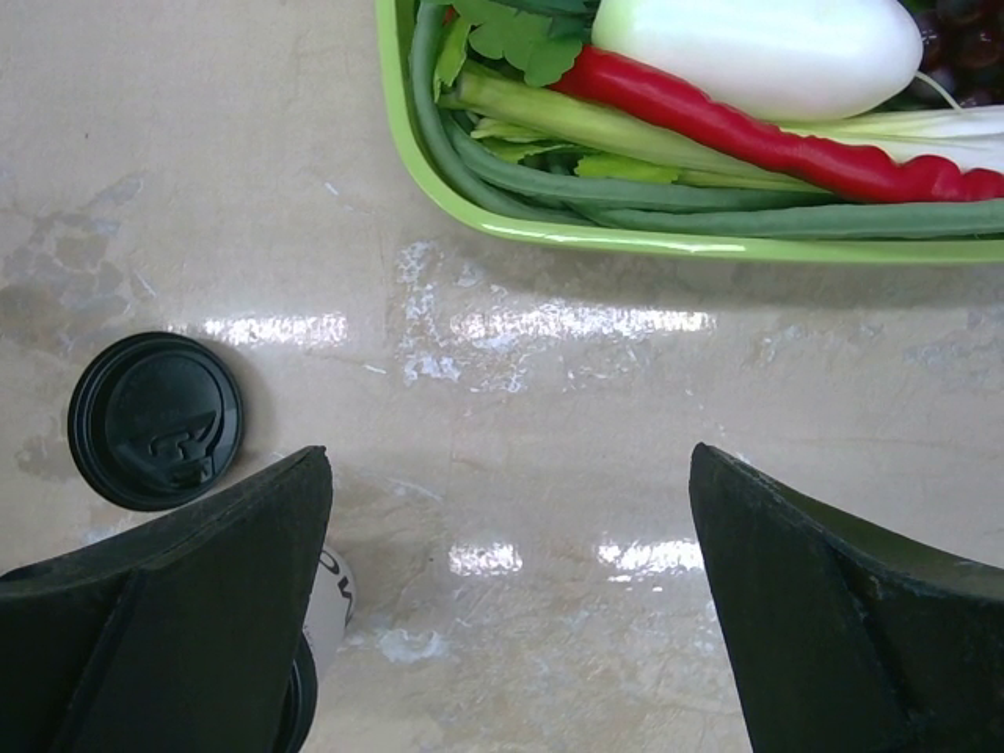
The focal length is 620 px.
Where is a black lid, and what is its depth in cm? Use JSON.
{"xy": [154, 407], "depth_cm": 32.6}
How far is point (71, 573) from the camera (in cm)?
7.4
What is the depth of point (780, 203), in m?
0.277
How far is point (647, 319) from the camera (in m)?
0.323
